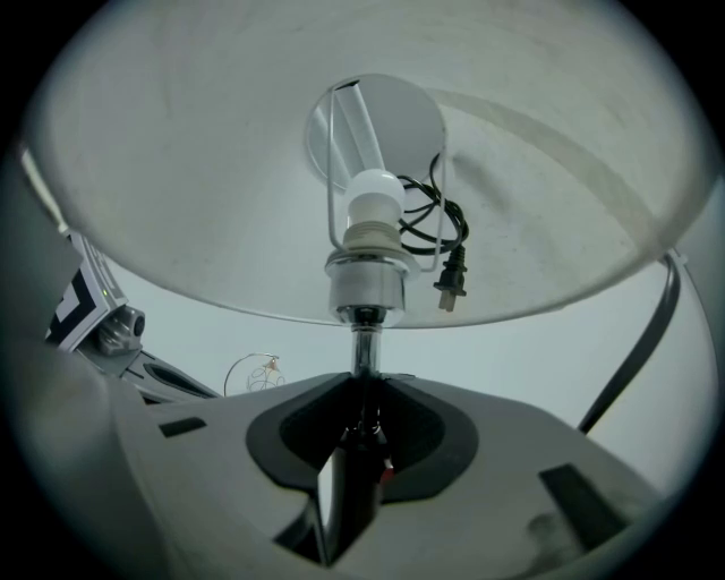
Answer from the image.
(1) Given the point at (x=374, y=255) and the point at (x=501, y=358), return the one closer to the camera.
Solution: point at (x=374, y=255)
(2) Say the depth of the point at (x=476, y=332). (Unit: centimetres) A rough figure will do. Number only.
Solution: 61
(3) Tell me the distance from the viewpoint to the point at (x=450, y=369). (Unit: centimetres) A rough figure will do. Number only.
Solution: 58
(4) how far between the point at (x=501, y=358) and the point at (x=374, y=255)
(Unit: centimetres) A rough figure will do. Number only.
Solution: 73
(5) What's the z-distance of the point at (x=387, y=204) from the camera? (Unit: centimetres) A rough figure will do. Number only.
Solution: 12
